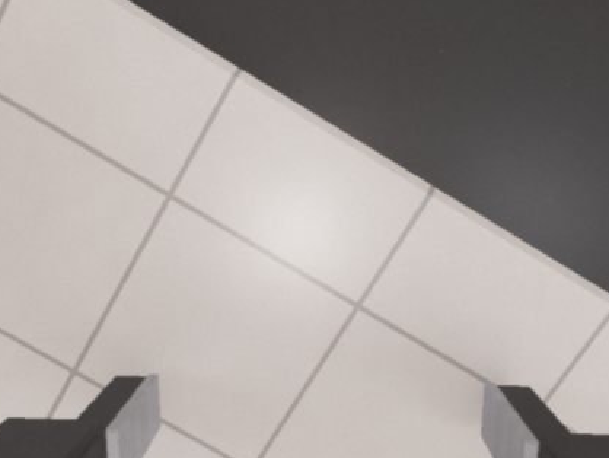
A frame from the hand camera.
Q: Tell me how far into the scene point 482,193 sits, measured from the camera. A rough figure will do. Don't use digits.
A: Ninety-four centimetres
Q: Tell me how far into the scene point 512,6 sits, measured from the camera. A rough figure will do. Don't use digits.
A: Eighty-eight centimetres
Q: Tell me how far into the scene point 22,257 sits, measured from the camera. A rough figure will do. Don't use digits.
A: Twelve centimetres
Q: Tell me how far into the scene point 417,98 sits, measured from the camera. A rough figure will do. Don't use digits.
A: Ninety-two centimetres
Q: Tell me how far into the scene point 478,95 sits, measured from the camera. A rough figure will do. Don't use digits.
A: Ninety-one centimetres
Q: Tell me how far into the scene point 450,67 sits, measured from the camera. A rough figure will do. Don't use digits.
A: Ninety-one centimetres
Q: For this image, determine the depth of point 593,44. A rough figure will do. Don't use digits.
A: Eighty-nine centimetres
